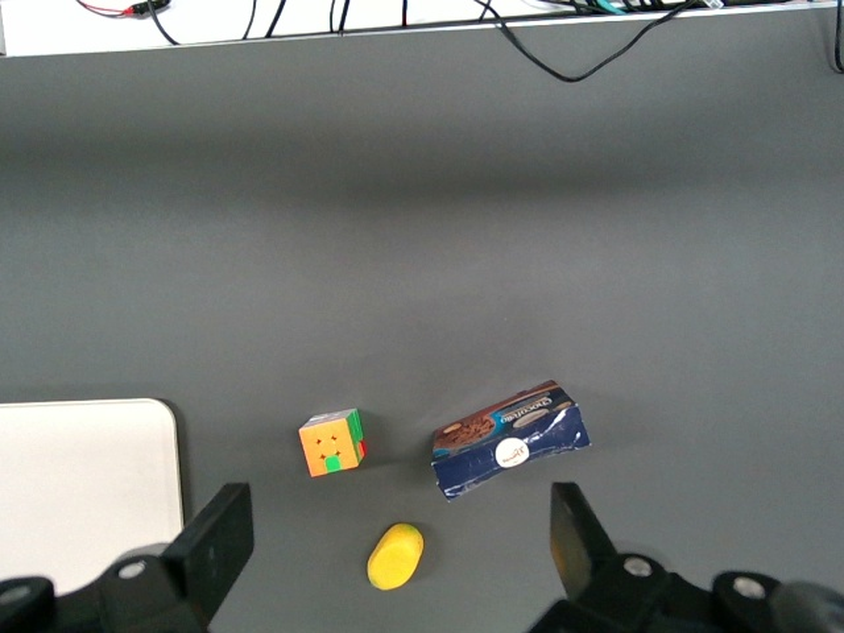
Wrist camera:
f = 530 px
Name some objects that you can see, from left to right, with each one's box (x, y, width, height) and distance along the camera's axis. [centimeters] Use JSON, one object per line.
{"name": "colorful puzzle cube", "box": [299, 409, 66, 68], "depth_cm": 55.9}
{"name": "blue cookie box", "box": [433, 382, 158, 118], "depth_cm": 51.2}

